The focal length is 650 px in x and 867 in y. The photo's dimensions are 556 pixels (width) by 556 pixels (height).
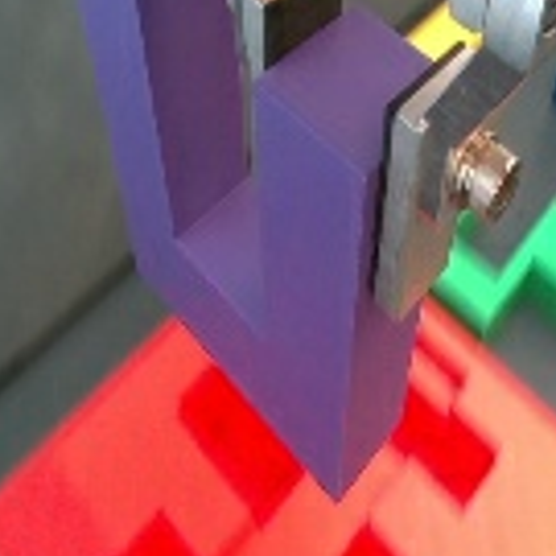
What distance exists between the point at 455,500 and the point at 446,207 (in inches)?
8.87

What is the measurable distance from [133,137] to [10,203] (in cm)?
23.8

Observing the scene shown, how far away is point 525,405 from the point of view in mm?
327

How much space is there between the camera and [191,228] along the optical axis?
0.701ft

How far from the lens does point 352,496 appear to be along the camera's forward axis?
315 millimetres

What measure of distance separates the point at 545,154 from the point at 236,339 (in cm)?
37.6

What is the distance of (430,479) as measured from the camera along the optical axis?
309 millimetres

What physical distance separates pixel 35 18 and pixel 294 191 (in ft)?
1.075

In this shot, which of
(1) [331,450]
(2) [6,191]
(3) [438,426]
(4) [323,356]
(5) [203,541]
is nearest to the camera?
(4) [323,356]

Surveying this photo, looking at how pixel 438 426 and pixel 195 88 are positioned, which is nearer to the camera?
pixel 195 88

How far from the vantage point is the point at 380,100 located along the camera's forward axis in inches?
5.29

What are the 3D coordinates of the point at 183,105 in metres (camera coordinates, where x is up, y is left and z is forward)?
(0.037, 0.027, 0.191)

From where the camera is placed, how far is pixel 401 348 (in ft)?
0.589

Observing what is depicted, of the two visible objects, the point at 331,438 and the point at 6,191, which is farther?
the point at 6,191

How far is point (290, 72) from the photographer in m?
0.140

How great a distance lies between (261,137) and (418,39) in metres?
0.399

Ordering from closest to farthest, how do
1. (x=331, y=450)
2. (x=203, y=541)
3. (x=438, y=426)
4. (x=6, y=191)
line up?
(x=331, y=450) < (x=203, y=541) < (x=438, y=426) < (x=6, y=191)

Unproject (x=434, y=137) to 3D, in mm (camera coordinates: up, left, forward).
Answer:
(19, -28, 115)

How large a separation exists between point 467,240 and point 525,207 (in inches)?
2.06

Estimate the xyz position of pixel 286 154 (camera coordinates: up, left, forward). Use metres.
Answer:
(0.020, -0.002, 0.141)

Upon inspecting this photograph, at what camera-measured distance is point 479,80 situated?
11.5cm

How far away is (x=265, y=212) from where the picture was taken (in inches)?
6.23
